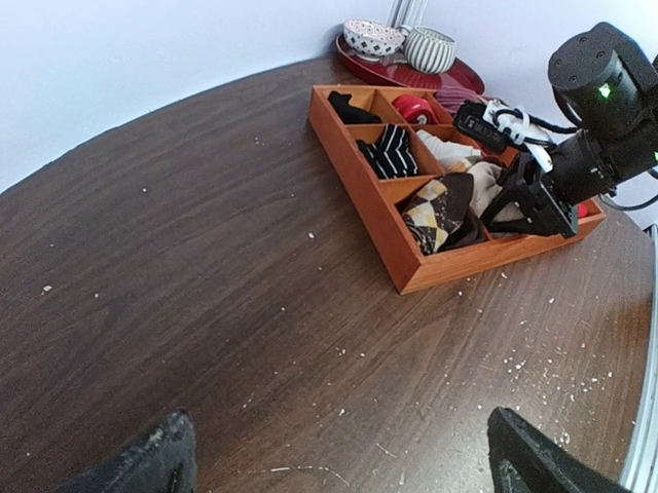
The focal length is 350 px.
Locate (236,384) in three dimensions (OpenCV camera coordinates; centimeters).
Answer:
(-7.3, 9.2, 23.0)

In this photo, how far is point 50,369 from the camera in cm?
19.6

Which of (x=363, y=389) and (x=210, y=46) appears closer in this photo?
(x=363, y=389)

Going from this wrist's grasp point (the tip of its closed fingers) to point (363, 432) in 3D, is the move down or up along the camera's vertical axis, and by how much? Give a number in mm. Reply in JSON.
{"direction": "down", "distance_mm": 76}

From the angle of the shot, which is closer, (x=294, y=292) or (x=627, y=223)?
(x=294, y=292)

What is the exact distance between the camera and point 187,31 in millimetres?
356

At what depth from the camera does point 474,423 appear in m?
0.245

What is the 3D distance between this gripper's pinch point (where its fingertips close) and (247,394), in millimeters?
156

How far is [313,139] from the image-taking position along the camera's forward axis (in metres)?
0.404

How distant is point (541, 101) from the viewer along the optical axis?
0.579 meters

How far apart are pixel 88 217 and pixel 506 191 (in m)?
0.394

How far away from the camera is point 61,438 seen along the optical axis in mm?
171

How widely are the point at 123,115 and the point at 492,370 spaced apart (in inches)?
20.30

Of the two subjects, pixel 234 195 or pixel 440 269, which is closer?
pixel 440 269

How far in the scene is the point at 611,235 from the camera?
443mm

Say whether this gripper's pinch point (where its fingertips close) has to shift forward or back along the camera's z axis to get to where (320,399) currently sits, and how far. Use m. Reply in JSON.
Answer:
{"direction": "forward", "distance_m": 0.144}

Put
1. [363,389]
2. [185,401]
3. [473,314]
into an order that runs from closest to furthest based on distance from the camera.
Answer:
[185,401] → [363,389] → [473,314]

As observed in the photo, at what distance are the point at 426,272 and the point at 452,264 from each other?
1.12 inches

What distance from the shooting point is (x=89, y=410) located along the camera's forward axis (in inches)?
7.48

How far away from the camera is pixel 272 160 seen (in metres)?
0.368

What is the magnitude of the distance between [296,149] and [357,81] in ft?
0.742

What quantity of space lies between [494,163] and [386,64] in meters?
0.368

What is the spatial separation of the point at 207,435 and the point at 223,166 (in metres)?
0.264

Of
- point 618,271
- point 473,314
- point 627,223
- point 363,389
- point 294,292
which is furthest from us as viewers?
point 627,223

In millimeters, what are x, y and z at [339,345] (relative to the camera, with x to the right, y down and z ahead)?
(1, 70, 264)

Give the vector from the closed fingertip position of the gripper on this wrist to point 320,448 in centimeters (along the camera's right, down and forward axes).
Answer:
(-1.4, 8.2, 12.3)

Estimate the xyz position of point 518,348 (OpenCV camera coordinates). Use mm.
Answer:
(172, 88, 293)
